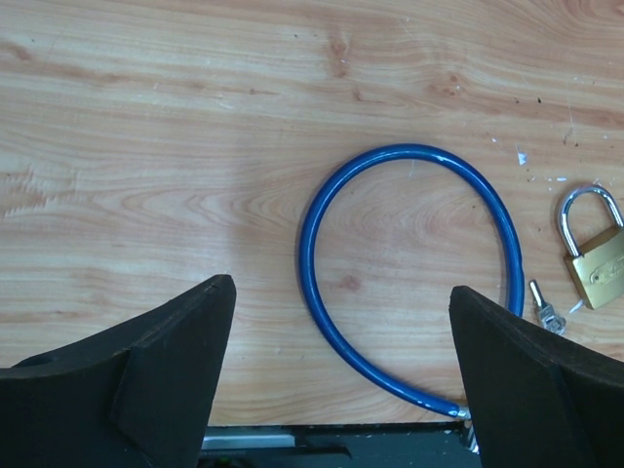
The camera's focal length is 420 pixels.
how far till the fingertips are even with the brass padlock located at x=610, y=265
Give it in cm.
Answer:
13.0
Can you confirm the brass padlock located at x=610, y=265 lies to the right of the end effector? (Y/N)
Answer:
Y
